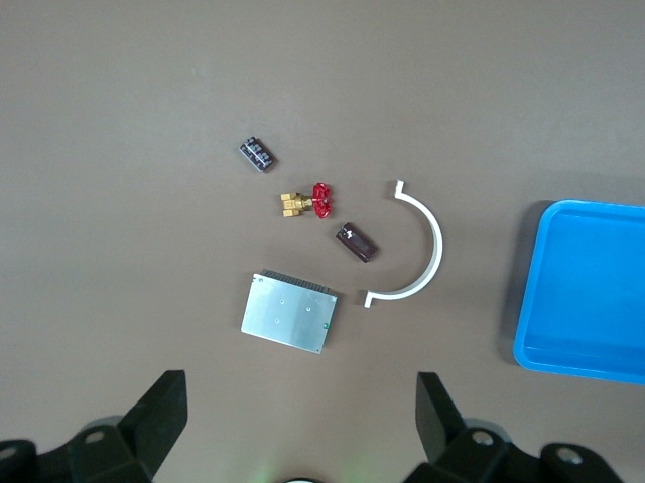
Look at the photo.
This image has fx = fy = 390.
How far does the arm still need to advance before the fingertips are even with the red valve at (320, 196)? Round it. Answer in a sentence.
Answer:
Measured along the approach axis, the fingertips are short of the red valve at (320, 196) by 0.40 meters.
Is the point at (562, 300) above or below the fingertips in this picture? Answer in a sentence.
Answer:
The point at (562, 300) appears above the fingertips in the picture.
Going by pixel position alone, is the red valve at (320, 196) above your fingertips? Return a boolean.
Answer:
True.
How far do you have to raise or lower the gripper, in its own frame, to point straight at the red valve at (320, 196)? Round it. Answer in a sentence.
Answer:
The up/down offset of the red valve at (320, 196) from the tool axis, in gripper coordinates, is 0.10 meters up.
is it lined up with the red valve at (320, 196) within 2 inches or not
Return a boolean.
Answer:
False
